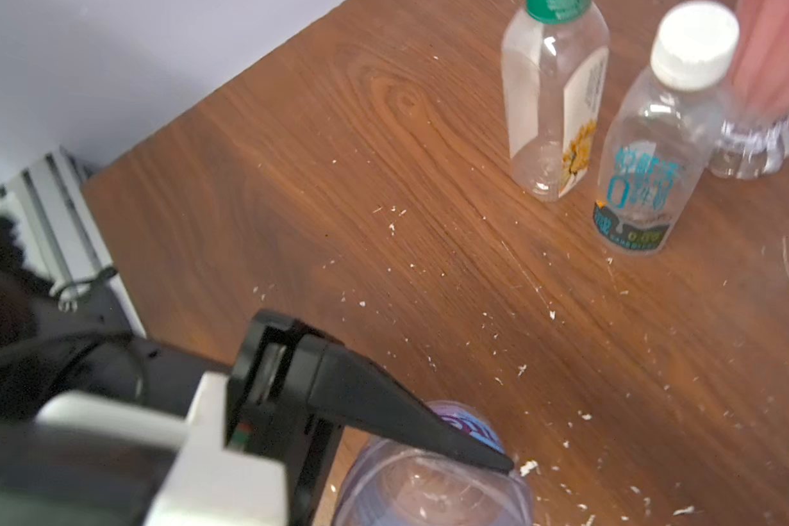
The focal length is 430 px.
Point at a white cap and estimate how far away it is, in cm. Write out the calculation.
Pixel: (693, 43)
Edges: (656, 33), (732, 57)
Apparent span = sqrt((732 - 656)^2 + (57 - 33)^2) = 80 px
Actual span ≈ 4.1 cm
Depth = focal length * actual span / apparent span = 430 * 4.1 / 80 = 22.0 cm
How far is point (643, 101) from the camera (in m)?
0.252
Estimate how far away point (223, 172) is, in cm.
45.9
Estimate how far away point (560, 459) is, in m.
0.319
